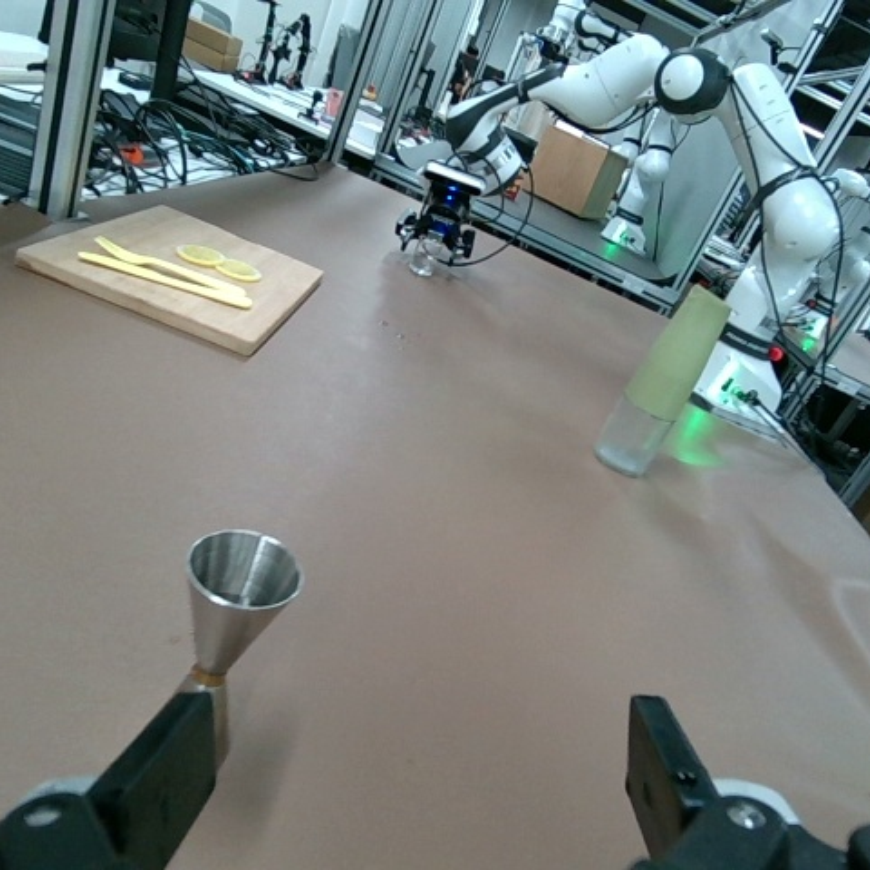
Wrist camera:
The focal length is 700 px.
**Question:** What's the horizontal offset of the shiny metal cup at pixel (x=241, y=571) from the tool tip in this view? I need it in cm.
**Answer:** left 8.9

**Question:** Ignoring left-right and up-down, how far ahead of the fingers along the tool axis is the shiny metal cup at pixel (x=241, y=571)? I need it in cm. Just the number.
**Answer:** 14.2

